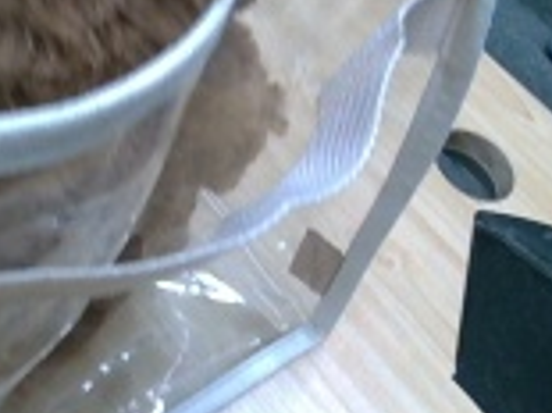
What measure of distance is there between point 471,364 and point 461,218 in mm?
332

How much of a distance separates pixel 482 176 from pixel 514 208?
0.081 feet

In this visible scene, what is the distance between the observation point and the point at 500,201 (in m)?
0.444

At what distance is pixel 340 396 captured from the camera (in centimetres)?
34.0

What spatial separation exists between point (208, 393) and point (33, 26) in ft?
0.698

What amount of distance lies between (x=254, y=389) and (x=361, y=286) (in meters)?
0.080

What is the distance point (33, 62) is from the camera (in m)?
0.138

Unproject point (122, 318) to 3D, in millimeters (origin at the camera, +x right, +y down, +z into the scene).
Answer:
(-65, 47, 320)

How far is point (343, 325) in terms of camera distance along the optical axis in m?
0.360

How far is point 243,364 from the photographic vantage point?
0.327 meters

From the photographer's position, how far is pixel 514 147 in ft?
1.544

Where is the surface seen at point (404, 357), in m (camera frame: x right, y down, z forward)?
(0.056, 0.069, 0.364)

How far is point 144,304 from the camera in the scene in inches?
12.90

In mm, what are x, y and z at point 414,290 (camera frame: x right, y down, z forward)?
(65, 40, 387)

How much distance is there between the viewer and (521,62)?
1660 mm

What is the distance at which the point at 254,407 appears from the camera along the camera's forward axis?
1.057 feet

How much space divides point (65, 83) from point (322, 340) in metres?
0.231
